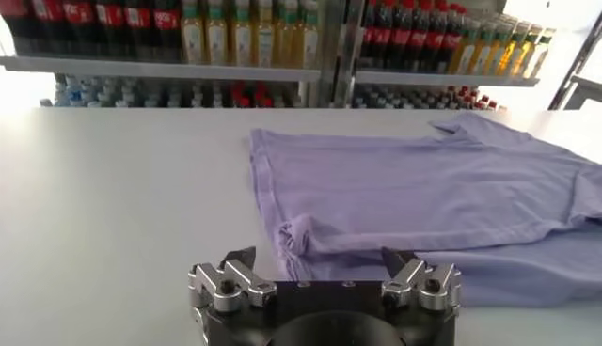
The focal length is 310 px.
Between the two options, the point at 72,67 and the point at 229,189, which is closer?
the point at 229,189

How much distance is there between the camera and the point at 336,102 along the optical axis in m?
1.003

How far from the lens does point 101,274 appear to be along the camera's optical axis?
23.3cm

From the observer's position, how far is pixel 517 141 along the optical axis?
54.6 cm

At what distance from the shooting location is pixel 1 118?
0.403 metres

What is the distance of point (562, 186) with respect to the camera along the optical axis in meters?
0.425

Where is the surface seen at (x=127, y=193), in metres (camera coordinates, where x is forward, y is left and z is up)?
(0.315, 0.181, -0.018)

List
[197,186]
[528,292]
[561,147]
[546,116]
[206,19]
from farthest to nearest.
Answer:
[206,19] → [546,116] → [561,147] → [197,186] → [528,292]

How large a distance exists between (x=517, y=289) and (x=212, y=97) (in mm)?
1062

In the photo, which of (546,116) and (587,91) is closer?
(546,116)

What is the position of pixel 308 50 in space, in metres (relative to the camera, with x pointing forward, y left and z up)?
(0.998, -0.013, 0.407)

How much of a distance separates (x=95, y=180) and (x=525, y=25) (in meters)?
1.488

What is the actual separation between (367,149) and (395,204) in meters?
0.123

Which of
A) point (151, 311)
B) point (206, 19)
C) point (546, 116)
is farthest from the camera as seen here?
point (206, 19)

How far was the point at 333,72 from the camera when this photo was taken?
0.975 m

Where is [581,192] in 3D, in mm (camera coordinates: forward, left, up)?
(412, -374, -22)

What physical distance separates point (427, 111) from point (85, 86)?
109.1 cm

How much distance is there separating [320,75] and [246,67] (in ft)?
0.793

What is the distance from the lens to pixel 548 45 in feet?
4.015

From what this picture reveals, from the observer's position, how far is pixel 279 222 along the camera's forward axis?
30.4 cm

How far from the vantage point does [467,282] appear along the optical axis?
0.270 metres

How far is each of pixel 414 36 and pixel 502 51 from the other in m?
0.392

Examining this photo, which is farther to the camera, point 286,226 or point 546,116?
point 546,116
